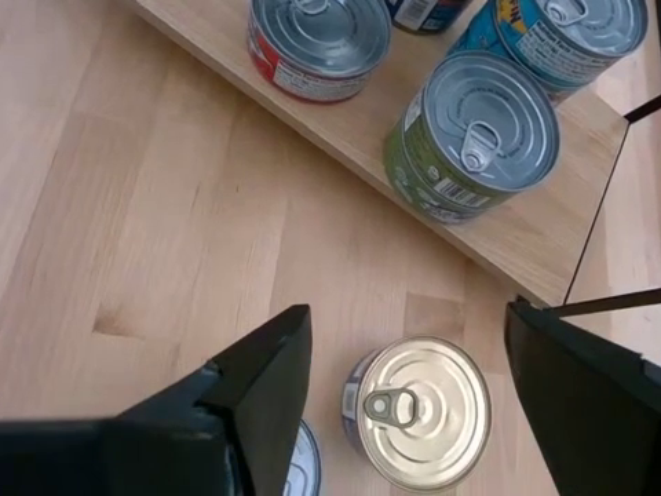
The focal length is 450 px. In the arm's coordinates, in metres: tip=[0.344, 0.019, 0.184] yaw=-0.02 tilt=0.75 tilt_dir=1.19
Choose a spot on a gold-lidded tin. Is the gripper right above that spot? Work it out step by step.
Gold-lidded tin: at (423, 412)
Going straight down, the gripper lands at: (286, 369)
Error right in the image ~ 0.074 m
Error up in the image ~ -0.025 m
Image right, in the arm's axes = (cos(yaw), sin(yaw)) = (cos(-0.02), sin(-0.02)) = (1.000, -0.020)
Image up, in the arm's axes = (-sin(yaw), cos(yaw)) = (0.020, 1.000)
Move = error right * image right + error up * image up = 0.074 * (1.000, -0.020) + (-0.025) * (0.020, 1.000) = (0.073, -0.026) m
Target = tip + move = (0.344, 0.019) + (0.073, -0.026) = (0.417, -0.007) m
Distance to move = sqrt(0.073**2 + (-0.026)**2) = 0.077 m
Lined up (within 0.02 m)? 0.077 >= 0.02, so no
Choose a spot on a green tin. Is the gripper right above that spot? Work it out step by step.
Green tin: at (478, 131)
Going straight down, the gripper lands at: (286, 369)
Error right in the image ~ 0.082 m
Error up in the image ~ 0.122 m
Image right, in the arm's axes = (cos(yaw), sin(yaw)) = (cos(-0.02), sin(-0.02)) = (1.000, -0.020)
Image up, in the arm's axes = (-sin(yaw), cos(yaw)) = (0.020, 1.000)
Move = error right * image right + error up * image up = 0.082 * (1.000, -0.020) + 0.122 * (0.020, 1.000) = (0.084, 0.120) m
Target = tip + move = (0.344, 0.019) + (0.084, 0.120) = (0.428, 0.139) m
Distance to move = sqrt(0.084**2 + 0.120**2) = 0.146 m
Lined up (within 0.02 m)? 0.146 >= 0.02, so no
